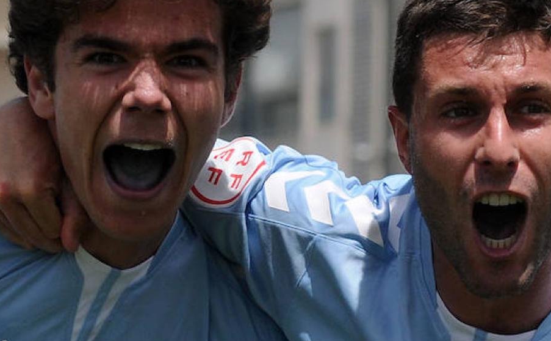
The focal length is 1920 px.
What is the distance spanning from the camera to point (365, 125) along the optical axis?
19.1 meters

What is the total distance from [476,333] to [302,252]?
512 mm

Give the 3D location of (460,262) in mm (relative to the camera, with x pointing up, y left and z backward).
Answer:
(-207, -419, -4345)

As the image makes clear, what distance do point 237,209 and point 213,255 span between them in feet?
0.44

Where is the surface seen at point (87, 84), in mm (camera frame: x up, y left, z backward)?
(194, 425, -4365)

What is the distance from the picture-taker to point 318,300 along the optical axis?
15.3 feet

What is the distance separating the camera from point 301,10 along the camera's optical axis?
20.9m

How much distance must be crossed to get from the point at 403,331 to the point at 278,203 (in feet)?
1.57

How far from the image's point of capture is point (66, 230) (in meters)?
4.49

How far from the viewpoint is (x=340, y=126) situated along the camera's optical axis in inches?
789

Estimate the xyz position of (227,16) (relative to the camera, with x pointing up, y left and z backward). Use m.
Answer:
(0.36, 0.11, -4.55)

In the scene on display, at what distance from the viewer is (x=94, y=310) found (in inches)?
179

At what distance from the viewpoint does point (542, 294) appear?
14.5 feet

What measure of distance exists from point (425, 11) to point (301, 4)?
1652 cm

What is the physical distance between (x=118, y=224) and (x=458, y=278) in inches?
31.4

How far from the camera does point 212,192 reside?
15.6 ft

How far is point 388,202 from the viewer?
4756 mm

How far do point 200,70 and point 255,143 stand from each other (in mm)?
617
